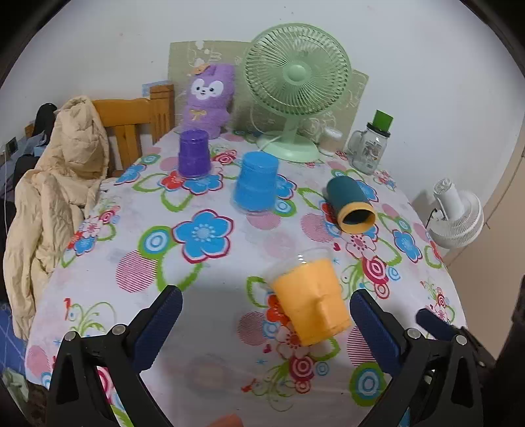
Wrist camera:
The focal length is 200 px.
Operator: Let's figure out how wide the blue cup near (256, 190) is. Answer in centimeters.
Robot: Around 5.7 cm.
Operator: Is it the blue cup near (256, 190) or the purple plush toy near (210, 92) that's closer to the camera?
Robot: The blue cup.
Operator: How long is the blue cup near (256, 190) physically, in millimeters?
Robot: Around 92 mm.
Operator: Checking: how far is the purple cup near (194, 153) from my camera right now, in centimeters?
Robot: Around 31.9 cm.
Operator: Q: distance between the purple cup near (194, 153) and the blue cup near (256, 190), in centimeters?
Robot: Around 14.1 cm.
